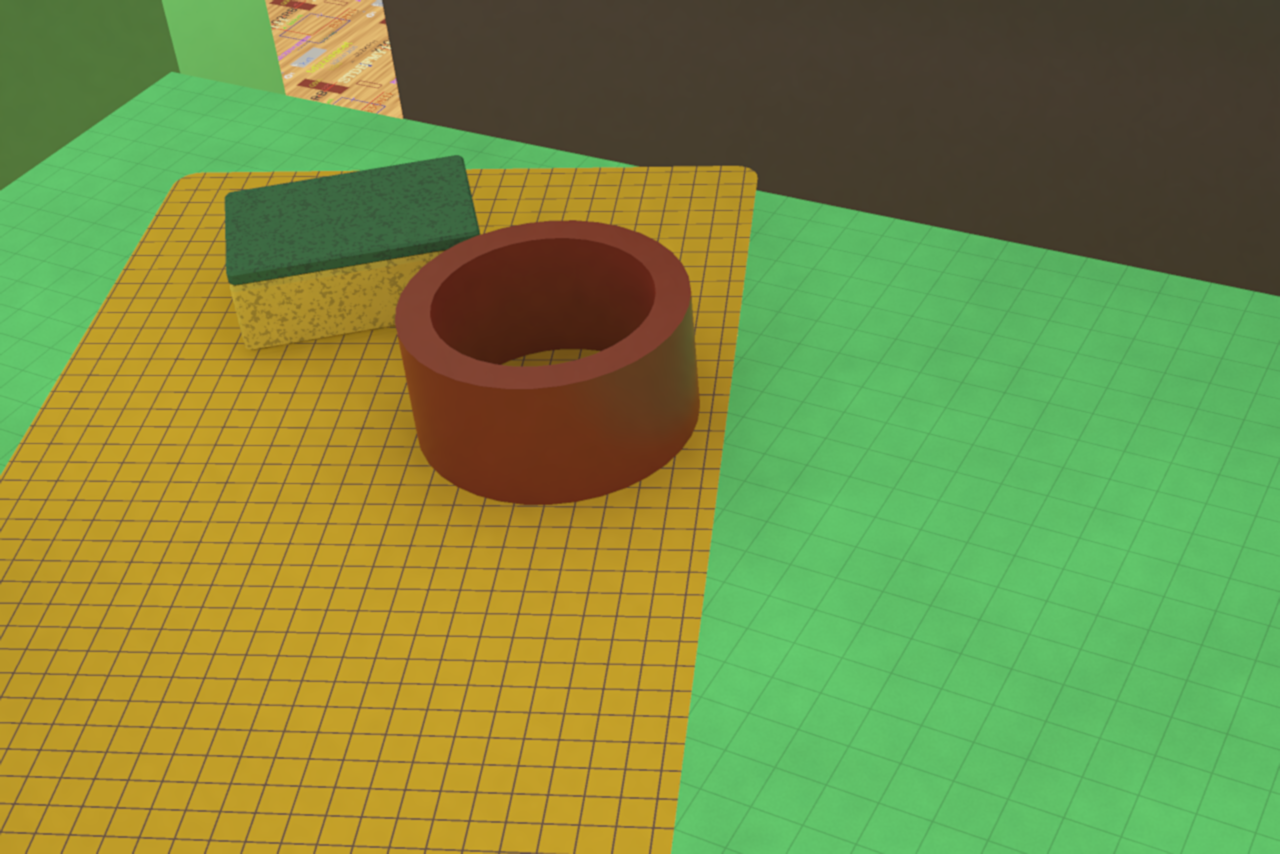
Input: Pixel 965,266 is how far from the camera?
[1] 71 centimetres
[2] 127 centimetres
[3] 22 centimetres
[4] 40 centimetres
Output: [1] 71 centimetres
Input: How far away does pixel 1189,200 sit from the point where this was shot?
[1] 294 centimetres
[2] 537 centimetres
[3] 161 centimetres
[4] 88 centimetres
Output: [4] 88 centimetres
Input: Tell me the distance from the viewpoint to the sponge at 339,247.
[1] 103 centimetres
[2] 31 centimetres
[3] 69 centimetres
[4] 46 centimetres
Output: [3] 69 centimetres
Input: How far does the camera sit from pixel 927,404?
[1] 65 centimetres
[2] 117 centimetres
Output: [1] 65 centimetres
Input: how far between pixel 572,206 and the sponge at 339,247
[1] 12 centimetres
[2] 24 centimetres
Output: [1] 12 centimetres
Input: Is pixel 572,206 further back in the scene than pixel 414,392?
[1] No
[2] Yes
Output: [2] Yes
